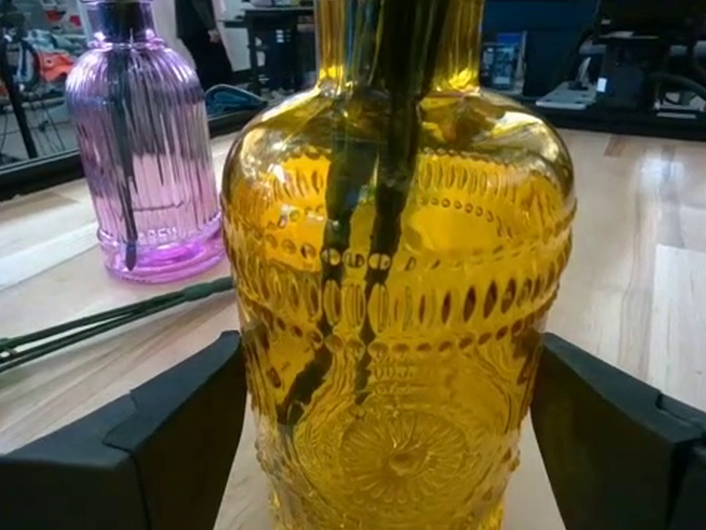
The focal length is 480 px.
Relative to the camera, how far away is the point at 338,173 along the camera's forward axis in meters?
0.071

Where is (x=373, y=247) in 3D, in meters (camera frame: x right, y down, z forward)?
(0.003, -0.002, 0.070)

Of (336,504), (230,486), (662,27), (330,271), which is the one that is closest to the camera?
(330,271)

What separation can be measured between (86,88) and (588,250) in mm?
256

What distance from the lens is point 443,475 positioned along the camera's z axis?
89mm

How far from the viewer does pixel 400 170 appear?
0.071 metres

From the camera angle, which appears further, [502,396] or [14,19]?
[14,19]

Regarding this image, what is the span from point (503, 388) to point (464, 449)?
14 millimetres

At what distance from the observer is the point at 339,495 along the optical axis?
9.2 cm

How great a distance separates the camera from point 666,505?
62mm

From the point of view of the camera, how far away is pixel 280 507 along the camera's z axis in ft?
0.358

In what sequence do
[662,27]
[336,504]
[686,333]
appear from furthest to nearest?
[662,27]
[686,333]
[336,504]

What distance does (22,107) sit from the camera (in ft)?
9.484

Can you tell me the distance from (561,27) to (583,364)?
85.2 cm

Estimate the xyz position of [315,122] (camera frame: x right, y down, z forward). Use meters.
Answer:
(-0.006, -0.022, 0.075)

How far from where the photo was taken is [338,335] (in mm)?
75

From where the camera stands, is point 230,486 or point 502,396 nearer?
point 502,396

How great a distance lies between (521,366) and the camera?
0.086m

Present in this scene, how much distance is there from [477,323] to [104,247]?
215mm

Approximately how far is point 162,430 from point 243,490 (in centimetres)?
7.9

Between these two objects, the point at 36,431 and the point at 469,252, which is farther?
the point at 36,431

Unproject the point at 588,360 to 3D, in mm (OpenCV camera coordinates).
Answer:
(43, 18, 89)

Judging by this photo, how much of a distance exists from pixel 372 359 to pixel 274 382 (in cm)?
2.1
